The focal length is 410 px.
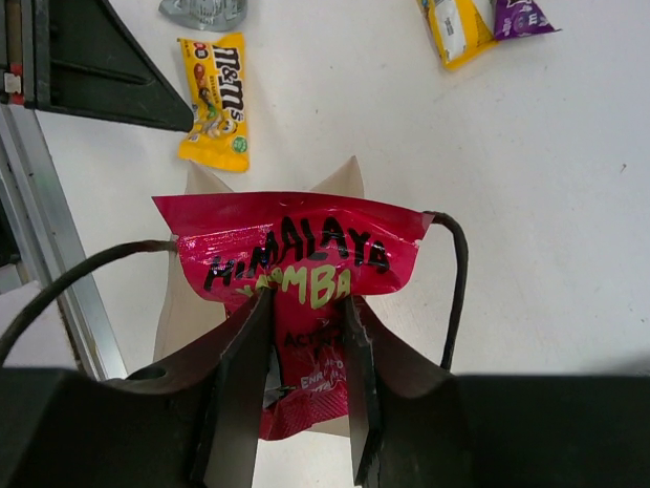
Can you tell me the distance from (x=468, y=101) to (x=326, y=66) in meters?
0.147

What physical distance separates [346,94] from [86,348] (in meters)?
0.360

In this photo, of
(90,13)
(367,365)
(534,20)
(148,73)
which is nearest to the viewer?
(367,365)

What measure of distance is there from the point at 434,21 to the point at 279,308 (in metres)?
0.373

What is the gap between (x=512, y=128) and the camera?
41.0 centimetres

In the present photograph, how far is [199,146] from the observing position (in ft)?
1.260

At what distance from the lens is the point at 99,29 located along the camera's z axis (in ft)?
0.693

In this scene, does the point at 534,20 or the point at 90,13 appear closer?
the point at 90,13

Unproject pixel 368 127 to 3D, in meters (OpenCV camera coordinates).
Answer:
(0.043, -0.116, 0.411)

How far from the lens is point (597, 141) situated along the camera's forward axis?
0.409 metres

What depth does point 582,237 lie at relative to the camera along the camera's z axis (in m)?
0.401

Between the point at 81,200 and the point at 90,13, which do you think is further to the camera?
the point at 81,200

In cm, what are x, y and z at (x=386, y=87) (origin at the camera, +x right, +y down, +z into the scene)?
(6.2, -15.7, 41.5)

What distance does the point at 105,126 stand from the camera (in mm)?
413

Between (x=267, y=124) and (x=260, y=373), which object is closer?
(x=260, y=373)

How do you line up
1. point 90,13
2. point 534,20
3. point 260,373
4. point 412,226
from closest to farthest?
point 260,373 < point 412,226 < point 90,13 < point 534,20

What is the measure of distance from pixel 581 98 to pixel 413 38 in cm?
18.0

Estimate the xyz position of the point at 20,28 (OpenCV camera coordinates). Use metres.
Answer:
(-0.147, -0.104, 0.200)

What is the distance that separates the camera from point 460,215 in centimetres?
40.4

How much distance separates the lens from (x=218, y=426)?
0.070 m

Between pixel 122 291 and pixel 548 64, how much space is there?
483 millimetres

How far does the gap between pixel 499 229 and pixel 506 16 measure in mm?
203

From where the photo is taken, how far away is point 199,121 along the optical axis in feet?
1.296
